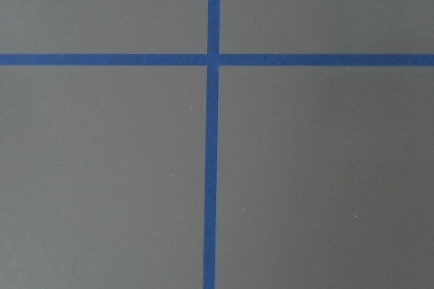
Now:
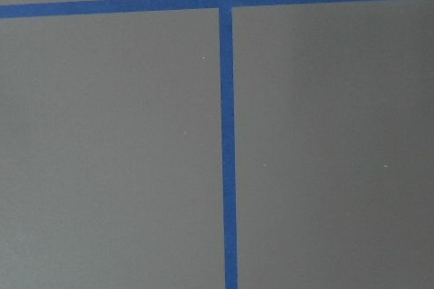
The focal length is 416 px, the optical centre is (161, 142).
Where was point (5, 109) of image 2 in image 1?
[11, 145]
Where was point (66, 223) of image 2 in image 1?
[59, 253]
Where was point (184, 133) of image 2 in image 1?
[171, 176]
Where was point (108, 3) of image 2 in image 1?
[109, 56]
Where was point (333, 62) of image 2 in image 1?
[308, 118]
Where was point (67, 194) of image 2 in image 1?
[61, 226]
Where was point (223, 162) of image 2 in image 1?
[206, 205]
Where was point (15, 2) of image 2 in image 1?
[27, 51]
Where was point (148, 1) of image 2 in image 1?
[144, 56]
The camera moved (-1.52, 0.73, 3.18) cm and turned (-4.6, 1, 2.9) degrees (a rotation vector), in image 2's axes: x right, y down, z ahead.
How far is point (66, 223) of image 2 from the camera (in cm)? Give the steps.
In image 1: (59, 253)
Lens distortion: small
With the camera's turn undone = (59, 253) rotated by (4.6, -1, -2.9) degrees = (58, 223)
Disparity in x = 58 - 66 = -8 px, too small to triangulate
Estimated depth ≈ 33.8 cm
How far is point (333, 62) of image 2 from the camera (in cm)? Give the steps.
In image 1: (308, 118)
Lens distortion: small
With the camera's turn undone = (308, 118) rotated by (4.6, -1, -2.9) degrees = (299, 77)
Disparity in x = 299 - 333 = -34 px
Pixels from centre = 299 - 161 = 138 px
Depth = (focal length · move right - pixels from centre · move ahead) / disparity = (416 · (-1.52) - 138 · 3.18) / (-34) = (-632.32 - 438.84) / (-34) = -1071.16 / (-34) = 31.5 cm
